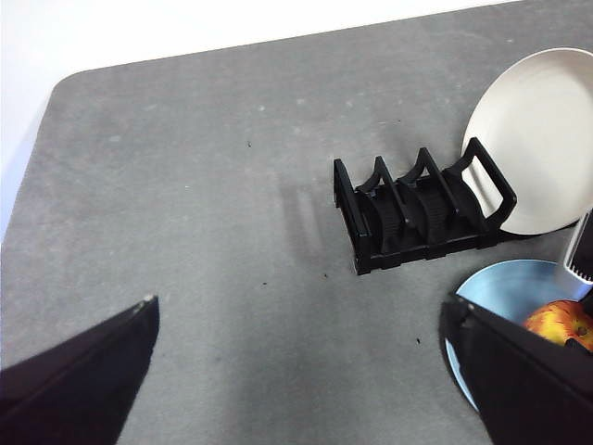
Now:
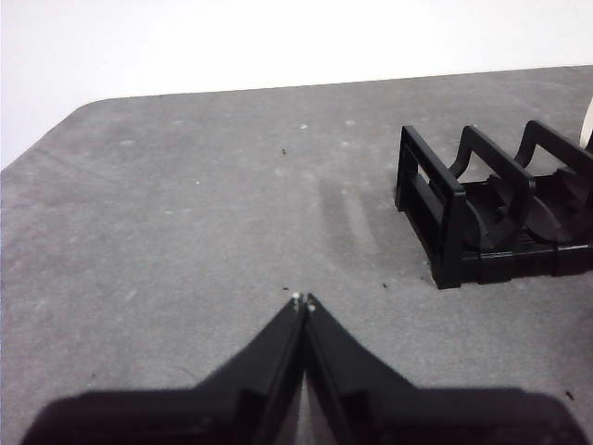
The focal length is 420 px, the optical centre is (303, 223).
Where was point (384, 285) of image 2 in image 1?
[325, 274]
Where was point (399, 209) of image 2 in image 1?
[337, 206]
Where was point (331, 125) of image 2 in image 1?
[284, 106]
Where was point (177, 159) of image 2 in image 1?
[164, 159]
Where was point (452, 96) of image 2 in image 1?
[386, 58]
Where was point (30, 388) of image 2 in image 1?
hidden
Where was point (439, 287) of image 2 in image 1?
[358, 274]
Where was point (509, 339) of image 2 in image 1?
[393, 308]
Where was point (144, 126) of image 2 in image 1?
[123, 114]
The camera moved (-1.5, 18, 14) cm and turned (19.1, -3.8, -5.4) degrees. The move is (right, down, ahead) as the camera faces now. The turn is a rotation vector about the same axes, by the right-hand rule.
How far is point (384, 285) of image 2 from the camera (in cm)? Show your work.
Same point in image 1: (325, 274)
Lens distortion: small
Without the rotation = (325, 274) rotated by (-19.1, 3.8, 5.4) degrees = (345, 432)
Disparity in y = 432 - 285 = 147 px
Pixels from centre = 432 - 223 = 209 px
Depth = (focal length * move down - pixels from centre * move ahead) / disparity = (420 * 18 - 209 * 14) / 147 = (7560 - 2926) / 147 = 4634 / 147 = 31.5 cm
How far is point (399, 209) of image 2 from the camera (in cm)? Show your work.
Same point in image 1: (337, 206)
Lens distortion: small
Without the rotation = (337, 206) rotated by (-19.1, 3.8, 5.4) degrees = (362, 355)
Disparity in y = 355 - 209 = 146 px
Pixels from centre = 355 - 223 = 132 px
Depth = (focal length * move down - pixels from centre * move ahead) / disparity = (420 * 18 - 132 * 14) / 146 = (7560 - 1848) / 146 = 5712 / 146 = 39.1 cm
